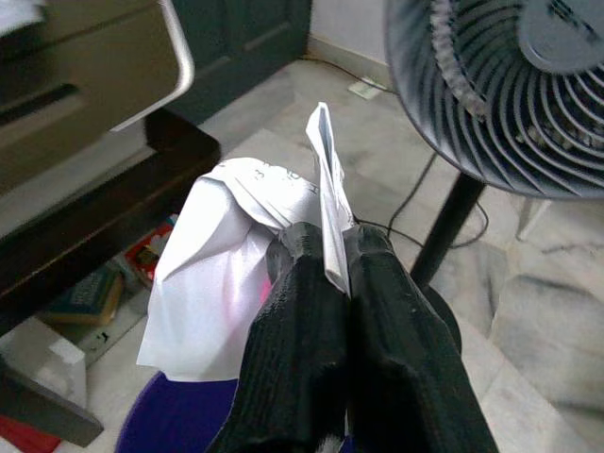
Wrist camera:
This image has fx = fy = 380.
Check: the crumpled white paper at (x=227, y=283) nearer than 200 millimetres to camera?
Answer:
yep
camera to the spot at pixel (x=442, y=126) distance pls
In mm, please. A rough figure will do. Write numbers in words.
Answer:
three hundred twenty-two millimetres
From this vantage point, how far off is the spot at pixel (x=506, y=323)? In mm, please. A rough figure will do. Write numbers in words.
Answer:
eight hundred forty-nine millimetres
